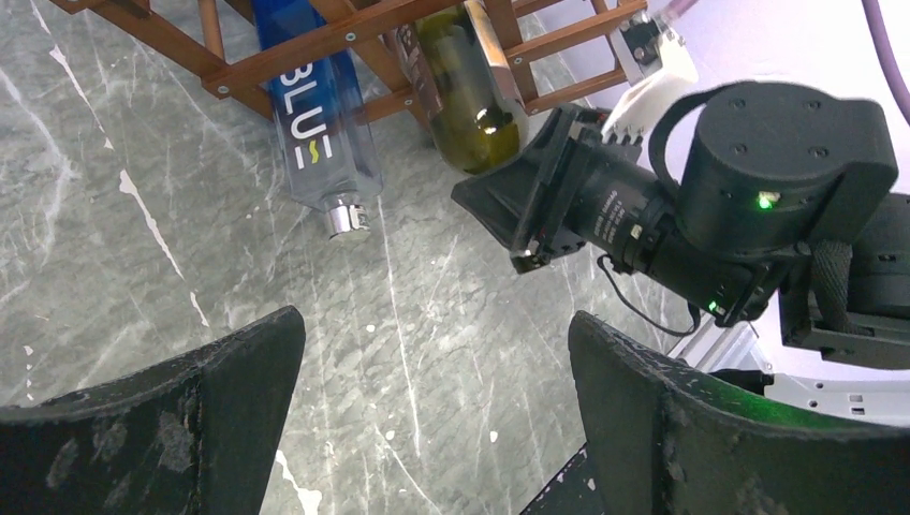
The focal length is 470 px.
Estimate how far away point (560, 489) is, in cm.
46.5
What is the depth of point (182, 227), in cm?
37.4
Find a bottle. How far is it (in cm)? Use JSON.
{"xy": [453, 56], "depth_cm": 34.2}
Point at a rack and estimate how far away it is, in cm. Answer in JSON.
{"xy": [362, 20], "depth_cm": 31.3}
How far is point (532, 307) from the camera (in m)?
0.524
